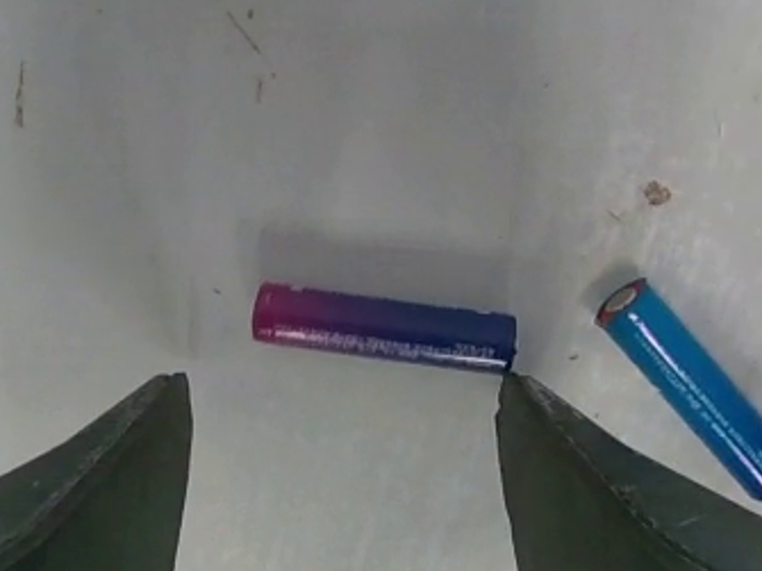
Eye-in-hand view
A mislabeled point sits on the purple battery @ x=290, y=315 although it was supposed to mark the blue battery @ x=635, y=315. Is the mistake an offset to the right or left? left
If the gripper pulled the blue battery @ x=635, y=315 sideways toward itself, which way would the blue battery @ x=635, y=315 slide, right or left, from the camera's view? left
